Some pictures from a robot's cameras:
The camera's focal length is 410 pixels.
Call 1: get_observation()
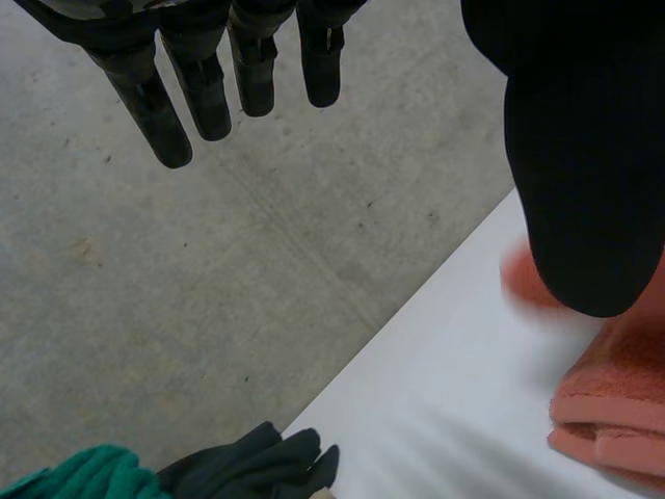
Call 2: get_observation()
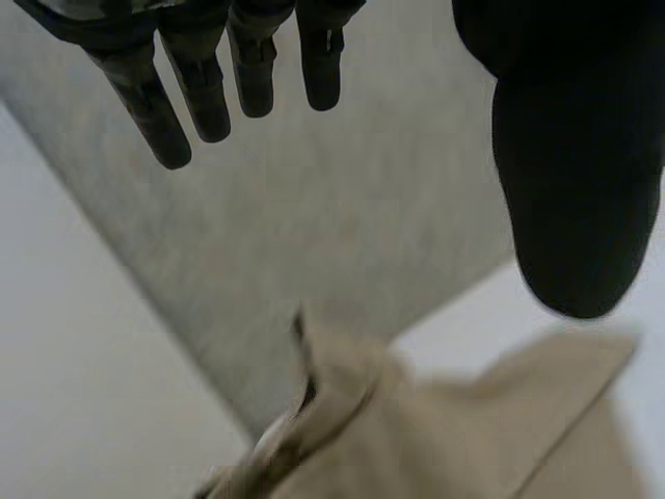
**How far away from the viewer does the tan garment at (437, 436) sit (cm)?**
29.1 cm from the camera.

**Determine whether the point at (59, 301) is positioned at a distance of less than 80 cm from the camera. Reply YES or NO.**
YES

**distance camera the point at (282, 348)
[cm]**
Looks like 55.7 cm.

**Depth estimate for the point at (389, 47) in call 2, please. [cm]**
Roughly 53.3 cm.

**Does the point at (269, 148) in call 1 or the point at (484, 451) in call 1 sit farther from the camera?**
Probably the point at (269, 148) in call 1.

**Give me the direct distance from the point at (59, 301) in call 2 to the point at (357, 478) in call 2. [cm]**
The distance is about 34.0 cm.

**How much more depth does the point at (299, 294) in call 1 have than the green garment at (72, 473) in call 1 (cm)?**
31.3 cm, approximately.

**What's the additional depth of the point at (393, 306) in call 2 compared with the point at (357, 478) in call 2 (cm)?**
30.0 cm.

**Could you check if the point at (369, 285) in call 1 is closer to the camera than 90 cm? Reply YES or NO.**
YES

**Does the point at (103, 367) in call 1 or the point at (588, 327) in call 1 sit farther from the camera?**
The point at (103, 367) in call 1 sits farther back.

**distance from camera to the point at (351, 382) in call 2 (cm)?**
About 34.1 cm from the camera.

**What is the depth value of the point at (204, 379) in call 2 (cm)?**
Looks like 54.2 cm.

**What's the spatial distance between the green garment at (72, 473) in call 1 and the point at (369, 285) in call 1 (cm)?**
It comes to 47.1 cm.

